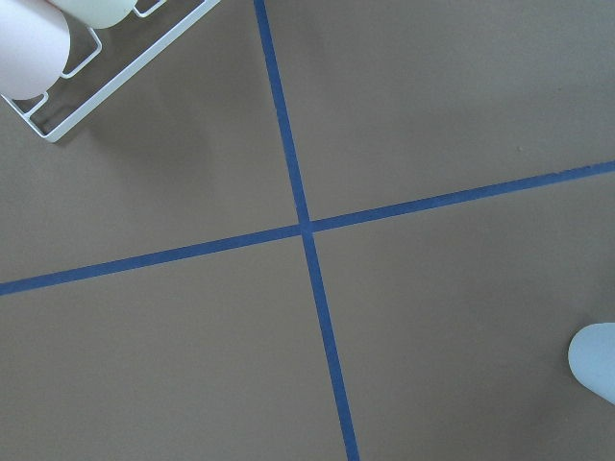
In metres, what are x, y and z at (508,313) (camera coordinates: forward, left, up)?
(0.393, -0.177, -0.071)

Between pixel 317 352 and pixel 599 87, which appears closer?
pixel 317 352

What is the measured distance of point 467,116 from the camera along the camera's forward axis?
1.344ft

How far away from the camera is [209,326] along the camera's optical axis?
38.4cm

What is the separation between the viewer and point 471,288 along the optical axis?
39.4 centimetres

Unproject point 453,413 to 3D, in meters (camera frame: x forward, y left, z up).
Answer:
(0.383, -0.124, -0.155)

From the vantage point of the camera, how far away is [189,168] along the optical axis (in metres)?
0.397

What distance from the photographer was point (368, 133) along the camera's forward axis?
0.405m

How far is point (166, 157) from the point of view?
39.8 centimetres

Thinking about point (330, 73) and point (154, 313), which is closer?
point (154, 313)

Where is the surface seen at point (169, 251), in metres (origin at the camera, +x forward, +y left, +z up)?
(0.389, 0.120, -0.016)

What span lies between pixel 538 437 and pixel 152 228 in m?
0.380

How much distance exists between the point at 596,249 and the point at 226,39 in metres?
0.386

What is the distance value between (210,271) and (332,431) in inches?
6.76

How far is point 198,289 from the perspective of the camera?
1.269ft

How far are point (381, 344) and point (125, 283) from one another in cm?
22.7

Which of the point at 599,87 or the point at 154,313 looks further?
the point at 599,87

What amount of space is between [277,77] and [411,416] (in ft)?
1.056

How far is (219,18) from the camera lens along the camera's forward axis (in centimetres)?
41.2

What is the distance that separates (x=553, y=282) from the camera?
39.7cm

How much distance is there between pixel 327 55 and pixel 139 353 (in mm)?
313
